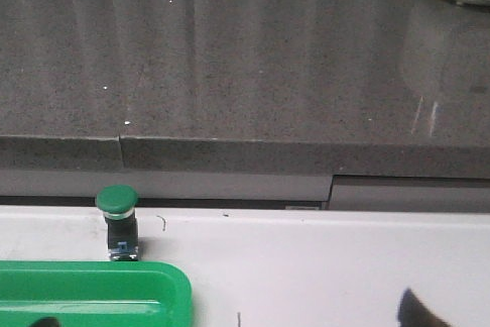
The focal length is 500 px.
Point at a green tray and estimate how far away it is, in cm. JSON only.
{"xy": [126, 310], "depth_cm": 45.1}
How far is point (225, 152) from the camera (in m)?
0.510
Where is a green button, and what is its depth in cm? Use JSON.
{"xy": [117, 199], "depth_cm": 45.7}
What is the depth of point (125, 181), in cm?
54.8
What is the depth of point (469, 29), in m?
0.746
